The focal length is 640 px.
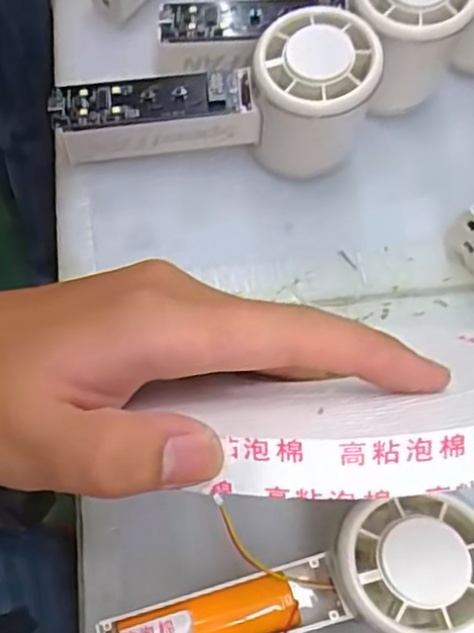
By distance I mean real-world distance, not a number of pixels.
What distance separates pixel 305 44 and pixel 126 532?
238mm

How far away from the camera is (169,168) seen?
0.35 m

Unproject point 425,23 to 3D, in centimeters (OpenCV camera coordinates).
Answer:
(8.3, -13.3, 33.5)

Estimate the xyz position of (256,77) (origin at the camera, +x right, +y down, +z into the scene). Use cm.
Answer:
(0.5, -10.9, 31.9)

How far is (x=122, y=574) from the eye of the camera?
0.28 metres

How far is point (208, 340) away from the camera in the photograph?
0.555 feet

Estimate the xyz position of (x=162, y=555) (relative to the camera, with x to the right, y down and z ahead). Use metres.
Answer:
(-0.035, 0.110, 0.280)

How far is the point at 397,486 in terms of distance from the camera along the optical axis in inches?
6.06

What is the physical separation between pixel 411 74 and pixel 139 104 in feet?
0.47

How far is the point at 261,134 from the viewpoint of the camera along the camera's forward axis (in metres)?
0.35

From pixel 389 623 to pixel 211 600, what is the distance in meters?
0.07

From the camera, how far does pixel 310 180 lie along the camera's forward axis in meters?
0.36

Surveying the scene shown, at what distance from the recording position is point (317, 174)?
35.9cm

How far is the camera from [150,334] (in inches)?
6.53

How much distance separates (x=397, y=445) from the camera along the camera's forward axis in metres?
0.15

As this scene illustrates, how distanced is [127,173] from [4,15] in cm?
36.4
